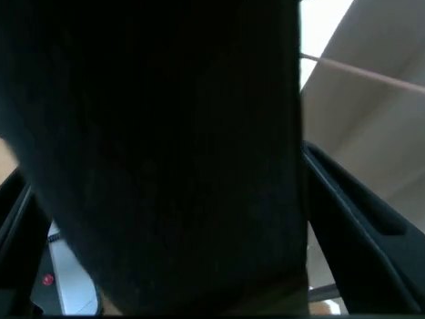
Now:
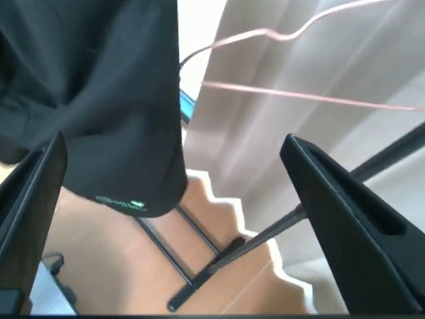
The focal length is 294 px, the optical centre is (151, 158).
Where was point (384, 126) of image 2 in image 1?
out of view
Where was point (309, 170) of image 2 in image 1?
on the gripper
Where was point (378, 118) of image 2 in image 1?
out of view
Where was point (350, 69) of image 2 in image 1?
out of view
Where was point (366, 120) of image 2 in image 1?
out of view
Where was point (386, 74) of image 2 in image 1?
out of view
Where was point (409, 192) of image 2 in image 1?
out of view
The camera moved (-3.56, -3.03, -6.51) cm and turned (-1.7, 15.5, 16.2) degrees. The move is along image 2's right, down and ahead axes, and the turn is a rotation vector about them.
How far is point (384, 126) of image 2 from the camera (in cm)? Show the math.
Same point in image 1: out of view, so can't triangulate
Depth: about 55.2 cm
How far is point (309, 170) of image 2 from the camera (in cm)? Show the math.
Same point in image 1: it moves with the camera, so can't triangulate
Depth: about 12.8 cm
